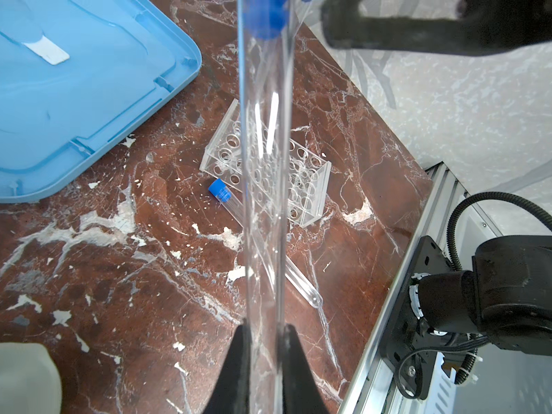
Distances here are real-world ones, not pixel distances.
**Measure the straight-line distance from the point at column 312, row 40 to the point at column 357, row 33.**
about 41.1 cm

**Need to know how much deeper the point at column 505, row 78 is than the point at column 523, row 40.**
about 29.3 cm

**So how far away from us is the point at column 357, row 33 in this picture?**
about 9.8 cm

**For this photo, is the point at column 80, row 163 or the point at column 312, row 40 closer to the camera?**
the point at column 80, row 163

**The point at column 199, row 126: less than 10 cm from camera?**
no

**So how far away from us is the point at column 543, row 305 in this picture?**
about 19.3 cm

